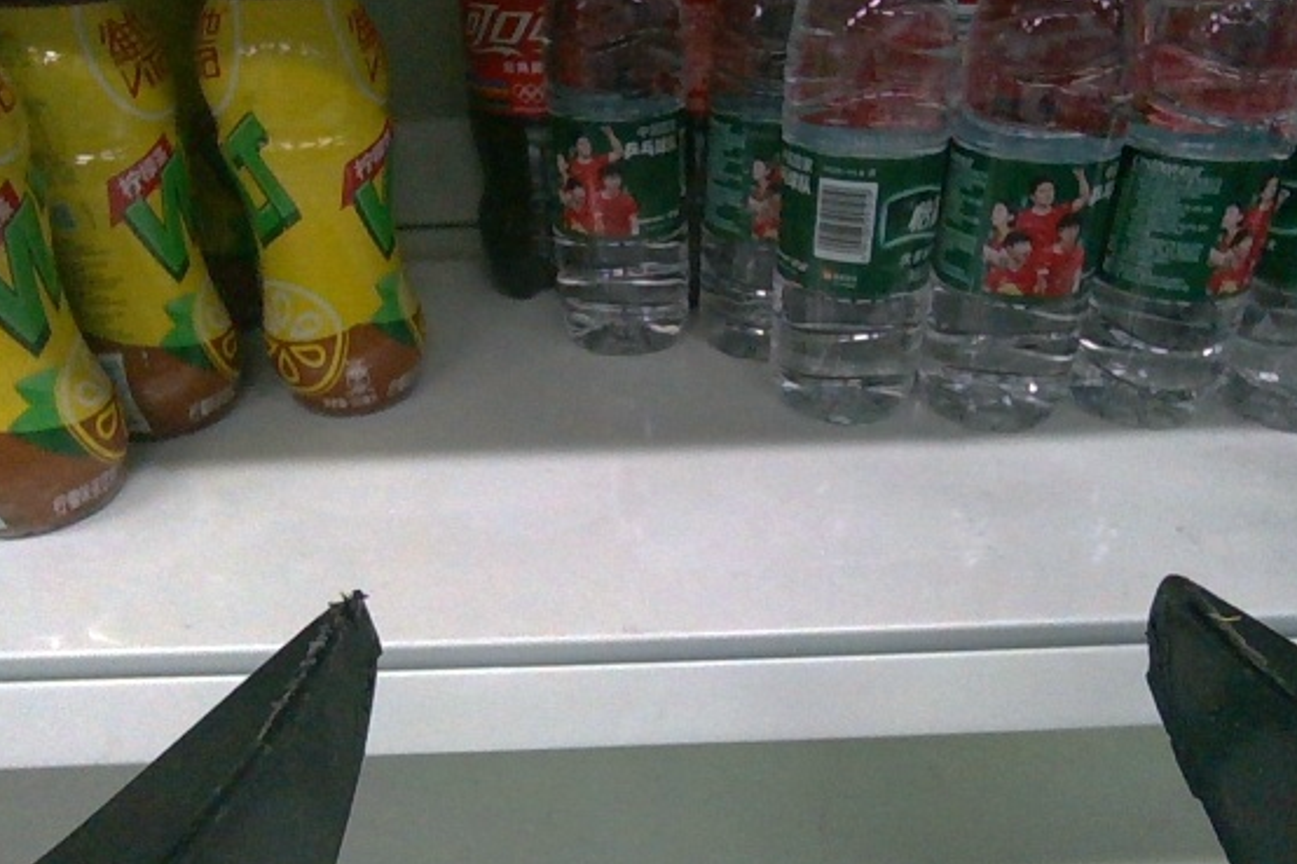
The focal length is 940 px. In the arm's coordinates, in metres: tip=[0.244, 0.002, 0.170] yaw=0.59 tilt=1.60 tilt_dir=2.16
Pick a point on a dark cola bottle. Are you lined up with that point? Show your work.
Dark cola bottle: at (506, 78)
Where the gripper would land, going straight down: below the picture
Error right in the picture ≈ -0.084 m
Error up in the picture ≈ 0.396 m
Picture right, in the arm's axes = (cos(yaw), sin(yaw)) = (cos(0.59), sin(0.59)) = (0.831, 0.556)
Picture up, in the arm's axes = (-sin(yaw), cos(yaw)) = (-0.556, 0.831)
Move = error right × picture right + error up × picture up = -0.084 × (0.831, 0.556) + 0.396 × (-0.556, 0.831) = (-0.290, 0.282) m
Target = tip + move = (0.244, 0.002) + (-0.290, 0.282) = (-0.046, 0.284) m
Length of the move = √((-0.290)² + 0.282²) = 0.405 m
Lined up (within 0.02 m)? 0.405 ≥ 0.02, so no
